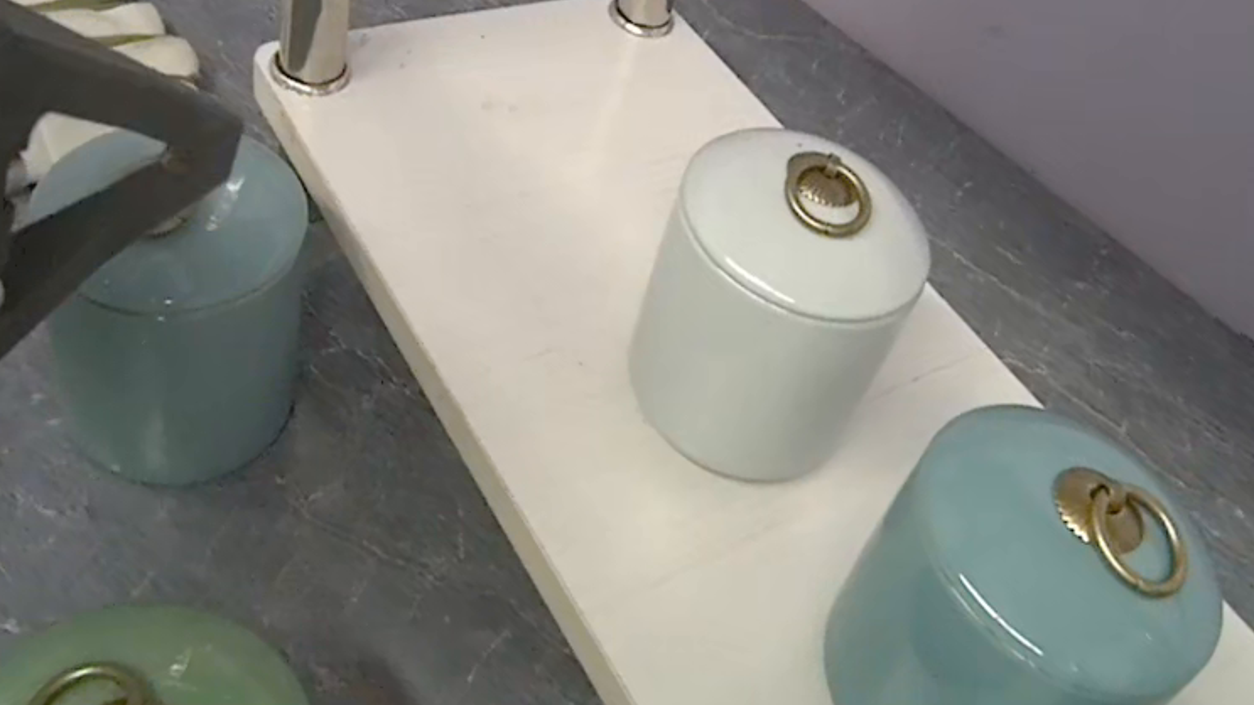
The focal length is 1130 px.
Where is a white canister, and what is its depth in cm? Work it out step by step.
Pixel: (785, 282)
Endpoints: (684, 453), (845, 151)
Size in pixels = √((845 - 684)² + (453 - 151)²) = 342 px
Physical size ≈ 9.8 cm
Depth = focal length · physical size / size in pixels = 1130 · 9.8 / 342 = 32.4 cm
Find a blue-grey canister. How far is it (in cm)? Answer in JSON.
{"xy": [1021, 619], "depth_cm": 25.1}
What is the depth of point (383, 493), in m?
0.40
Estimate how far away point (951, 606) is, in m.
0.26
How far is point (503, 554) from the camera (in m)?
0.40
